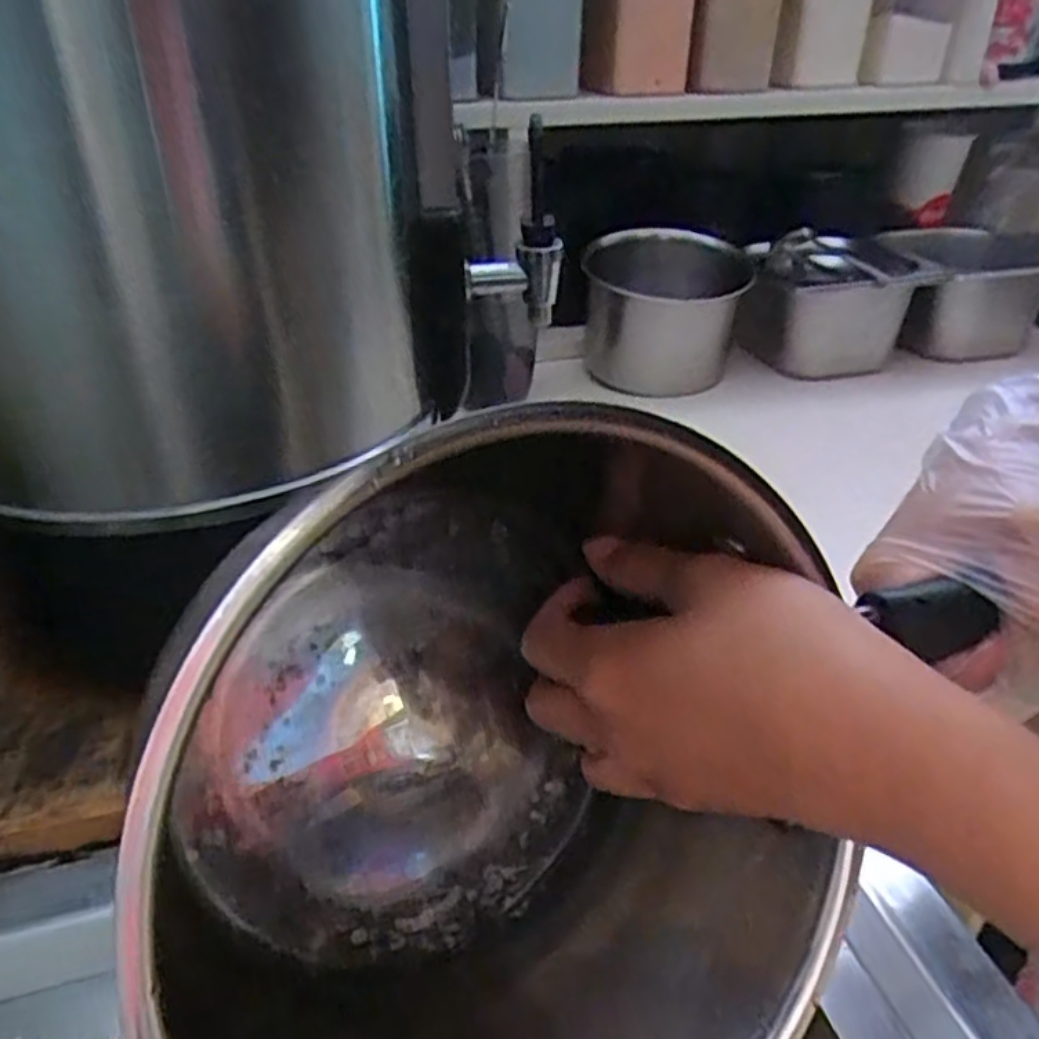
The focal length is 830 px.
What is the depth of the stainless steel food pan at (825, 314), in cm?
80.8
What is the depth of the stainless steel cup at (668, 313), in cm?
78.4
